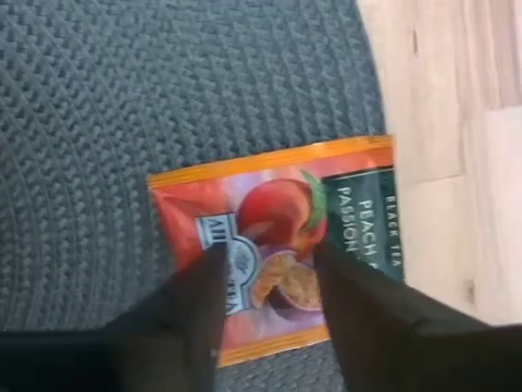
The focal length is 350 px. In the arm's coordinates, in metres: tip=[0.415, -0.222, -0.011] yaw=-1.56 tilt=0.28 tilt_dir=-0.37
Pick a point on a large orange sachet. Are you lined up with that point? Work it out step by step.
Large orange sachet: pixel (272, 201)
Going straight down, the gripper lands at: (276, 258)
Offset right in the picture: about -0.004 m
Offset up in the picture: about 0.019 m
Picture right, in the arm's axes = (cos(yaw), sin(yaw)) = (cos(-1.56), sin(-1.56)) = (0.011, -1.000)
Picture up, in the arm's axes = (-sin(yaw), cos(yaw)) = (1.000, 0.011)
Move = offset right * picture right + offset up * picture up = -0.004 * (0.011, -1.000) + 0.019 * (1.000, 0.011) = (0.019, 0.004) m
Target = tip + move = (0.415, -0.222) + (0.019, 0.004) = (0.434, -0.218) m
Length of the move = sqrt(0.019^2 + 0.004^2) = 0.019 m
Lined up (within 0.02 m)? 0.019 < 0.02, so yes
